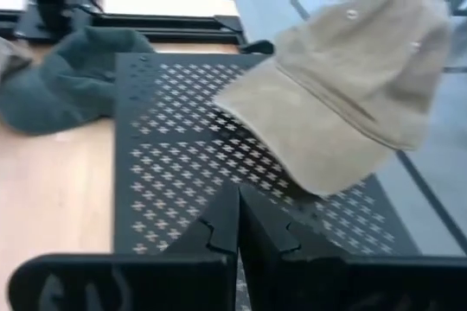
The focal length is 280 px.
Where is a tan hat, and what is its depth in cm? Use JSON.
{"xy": [332, 100], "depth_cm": 26.0}
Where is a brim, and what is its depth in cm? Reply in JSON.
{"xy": [328, 155], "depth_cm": 24.6}
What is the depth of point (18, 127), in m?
0.39
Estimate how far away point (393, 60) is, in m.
0.26
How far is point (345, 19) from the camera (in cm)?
27.2
